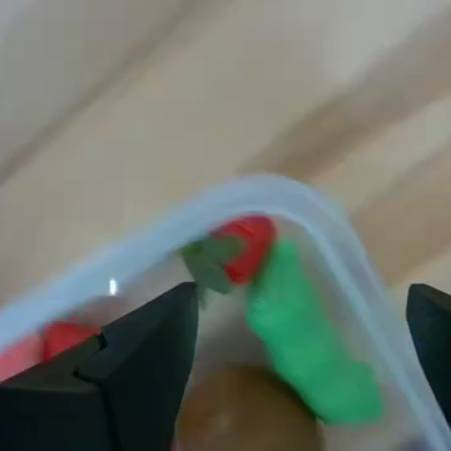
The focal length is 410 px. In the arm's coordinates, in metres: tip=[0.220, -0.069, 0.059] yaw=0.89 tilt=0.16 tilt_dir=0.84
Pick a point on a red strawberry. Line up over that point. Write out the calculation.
Red strawberry: pixel (254, 251)
Spot straight below the gripper: (277, 242)
Offset right in the picture ~ -0.008 m
Offset up in the picture ~ -0.001 m
Picture right, in the arm's axes = (cos(yaw), sin(yaw)) = (cos(0.89), sin(0.89)) = (0.629, 0.777)
Picture up, in the arm's axes = (-sin(yaw), cos(yaw)) = (-0.777, 0.629)
Move = offset right * picture right + offset up * picture up = -0.008 * (0.629, 0.777) + (-0.001) * (-0.777, 0.629) = (-0.004, -0.007) m
Goal = tip + move = (0.220, -0.069) + (-0.004, -0.007) = (0.216, -0.076) m
Distance to move = sqrt((-0.004)**2 + (-0.007)**2) = 0.008 m
Lined up already (within 0.02 m)? 0.008 < 0.02, so yes
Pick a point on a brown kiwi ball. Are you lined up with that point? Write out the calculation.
Brown kiwi ball: pixel (246, 414)
Spot straight below the gripper: (277, 242)
Offset right in the picture ~ -0.015 m
Offset up in the picture ~ -0.065 m
Picture right, in the arm's axes = (cos(yaw), sin(yaw)) = (cos(0.89), sin(0.89)) = (0.629, 0.777)
Picture up, in the arm's axes = (-sin(yaw), cos(yaw)) = (-0.777, 0.629)
Move = offset right * picture right + offset up * picture up = -0.015 * (0.629, 0.777) + (-0.065) * (-0.777, 0.629) = (0.041, -0.053) m
Goal = tip + move = (0.220, -0.069) + (0.041, -0.053) = (0.261, -0.122) m
Distance to move = sqrt(0.041**2 + (-0.053)**2) = 0.067 m
Lined up (within 0.02 m)? 0.067 >= 0.02, so no
